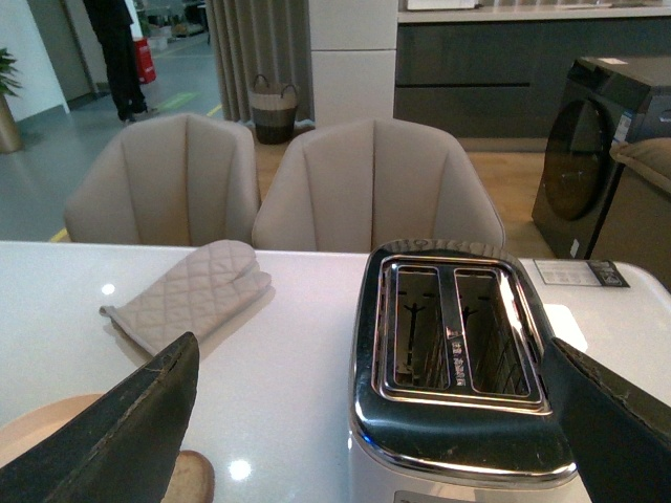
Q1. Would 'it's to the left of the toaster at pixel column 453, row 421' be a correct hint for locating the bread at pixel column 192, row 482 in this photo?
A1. yes

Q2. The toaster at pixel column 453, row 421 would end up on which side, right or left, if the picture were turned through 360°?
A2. right

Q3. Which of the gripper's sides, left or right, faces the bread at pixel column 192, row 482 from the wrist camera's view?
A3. left

